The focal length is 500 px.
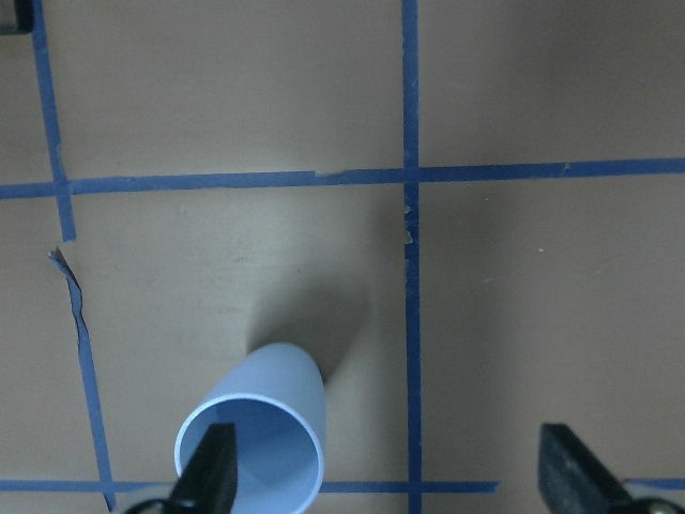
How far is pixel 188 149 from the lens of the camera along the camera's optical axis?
0.311 meters

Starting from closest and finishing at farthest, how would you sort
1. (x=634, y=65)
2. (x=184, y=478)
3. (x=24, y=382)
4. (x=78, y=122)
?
1. (x=184, y=478)
2. (x=634, y=65)
3. (x=78, y=122)
4. (x=24, y=382)

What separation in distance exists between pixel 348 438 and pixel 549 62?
10.89 inches

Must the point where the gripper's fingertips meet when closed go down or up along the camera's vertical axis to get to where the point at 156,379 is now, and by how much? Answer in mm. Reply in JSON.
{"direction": "down", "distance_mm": 28}

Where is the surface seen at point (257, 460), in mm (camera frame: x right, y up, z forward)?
(-55, -125, 302)

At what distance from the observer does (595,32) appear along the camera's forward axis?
0.286 metres

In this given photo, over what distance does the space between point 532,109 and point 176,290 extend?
254 millimetres

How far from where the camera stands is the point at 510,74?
29.3cm

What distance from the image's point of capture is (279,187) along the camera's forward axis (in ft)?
1.029

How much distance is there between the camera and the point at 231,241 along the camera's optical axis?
1.059 ft

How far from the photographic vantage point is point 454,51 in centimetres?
29.2

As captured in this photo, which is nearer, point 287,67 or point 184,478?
point 184,478

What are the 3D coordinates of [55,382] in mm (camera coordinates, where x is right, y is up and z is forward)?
(-208, -90, 351)

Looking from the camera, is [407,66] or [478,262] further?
[478,262]

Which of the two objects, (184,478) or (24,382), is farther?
(24,382)

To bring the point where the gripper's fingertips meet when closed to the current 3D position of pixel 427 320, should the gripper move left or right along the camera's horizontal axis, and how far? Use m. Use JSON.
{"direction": "right", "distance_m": 0.042}

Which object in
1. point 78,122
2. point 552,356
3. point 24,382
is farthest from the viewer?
point 24,382

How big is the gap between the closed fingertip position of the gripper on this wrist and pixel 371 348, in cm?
17.4

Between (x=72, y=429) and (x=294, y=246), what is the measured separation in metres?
0.215

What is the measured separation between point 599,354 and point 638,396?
0.042 metres

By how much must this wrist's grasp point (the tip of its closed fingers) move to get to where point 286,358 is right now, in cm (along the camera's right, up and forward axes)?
(-5.0, -0.5, 14.9)

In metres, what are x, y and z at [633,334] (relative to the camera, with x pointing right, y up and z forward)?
(0.188, -0.052, 0.325)

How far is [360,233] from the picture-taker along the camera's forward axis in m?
0.318

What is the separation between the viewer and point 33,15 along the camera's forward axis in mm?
298

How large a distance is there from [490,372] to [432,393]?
0.137 ft

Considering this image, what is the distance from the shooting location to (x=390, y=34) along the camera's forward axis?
11.47 inches

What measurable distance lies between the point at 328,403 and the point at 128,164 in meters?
0.206
